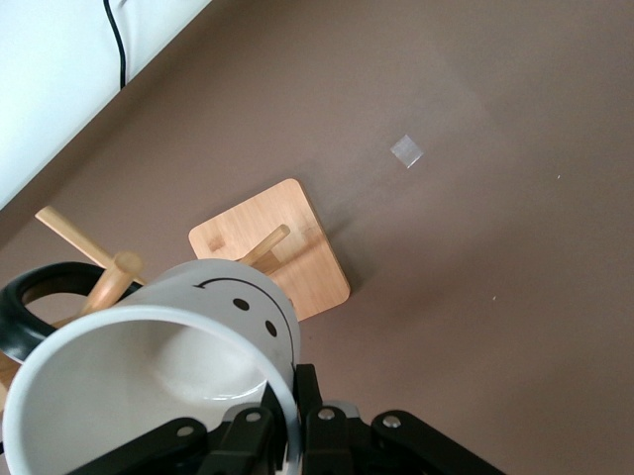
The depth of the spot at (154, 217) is 49.7 centimeters.
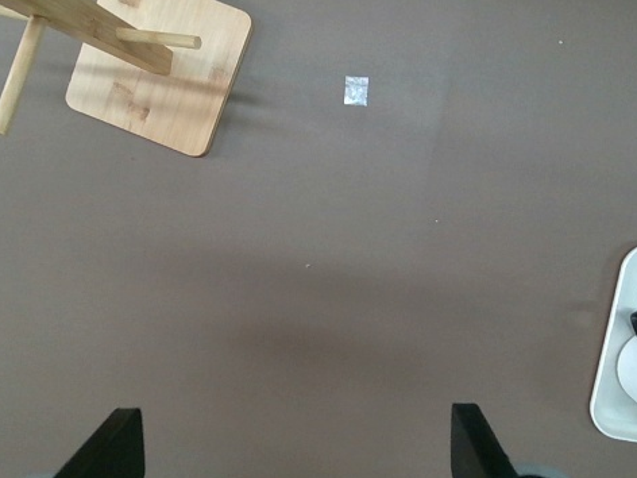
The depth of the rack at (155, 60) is 50.9 centimeters.
